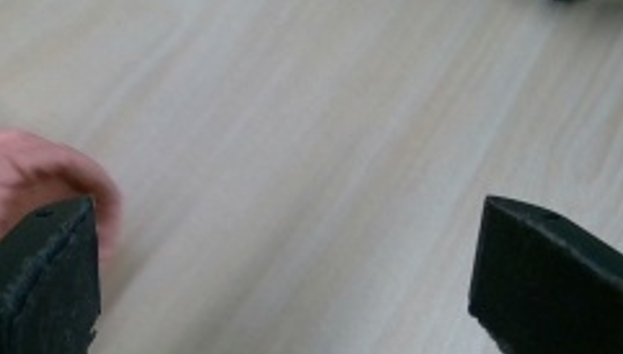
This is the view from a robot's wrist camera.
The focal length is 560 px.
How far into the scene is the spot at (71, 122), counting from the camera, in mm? about 189 mm
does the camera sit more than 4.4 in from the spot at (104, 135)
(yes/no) yes
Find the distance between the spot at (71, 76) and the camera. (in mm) about 197 mm
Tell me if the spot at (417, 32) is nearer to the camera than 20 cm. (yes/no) no
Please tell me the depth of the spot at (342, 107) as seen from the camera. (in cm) about 21.5 cm
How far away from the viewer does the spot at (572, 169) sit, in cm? about 22.5 cm
